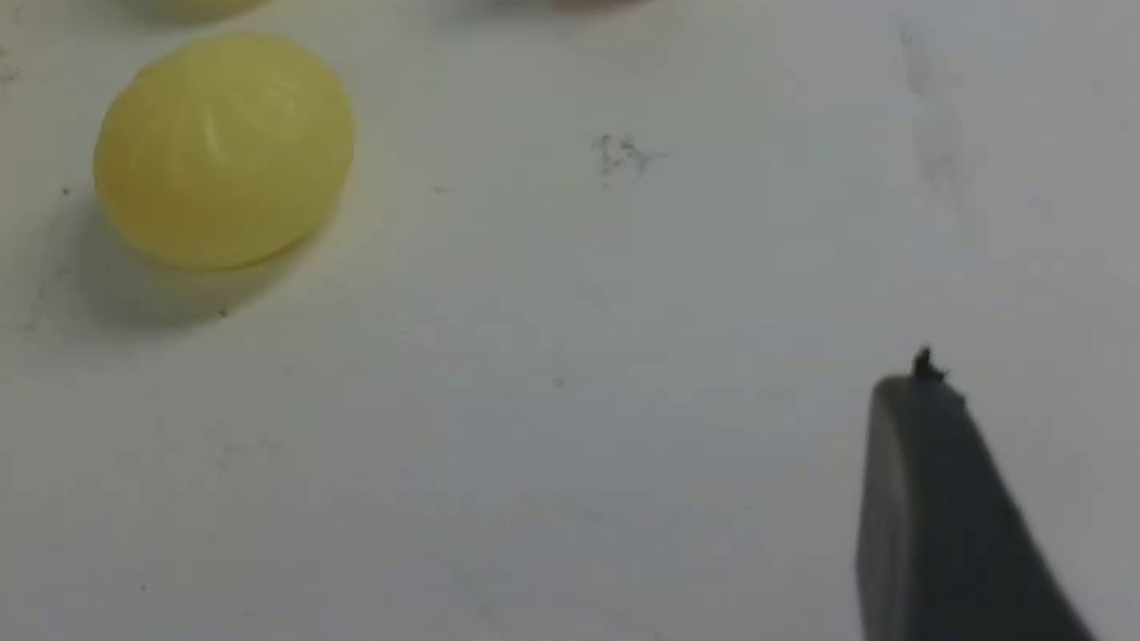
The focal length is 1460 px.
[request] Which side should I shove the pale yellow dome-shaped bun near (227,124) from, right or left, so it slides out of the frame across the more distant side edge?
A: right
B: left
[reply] B
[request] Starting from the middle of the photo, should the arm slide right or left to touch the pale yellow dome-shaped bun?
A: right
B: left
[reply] B
